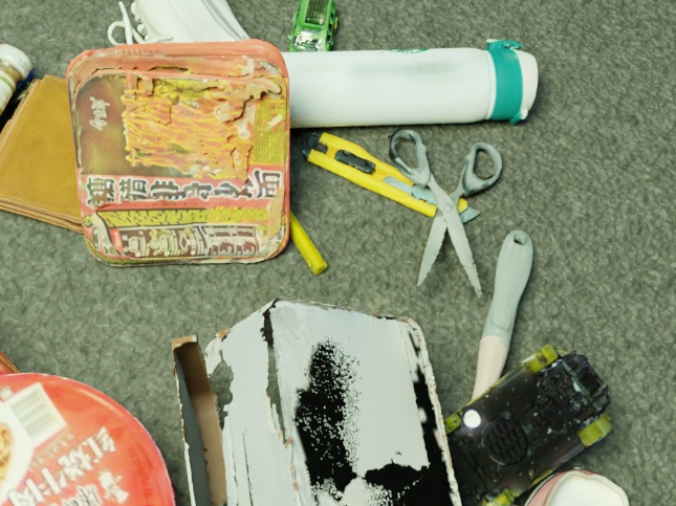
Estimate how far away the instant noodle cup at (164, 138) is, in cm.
74.7
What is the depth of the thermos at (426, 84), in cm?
82.5
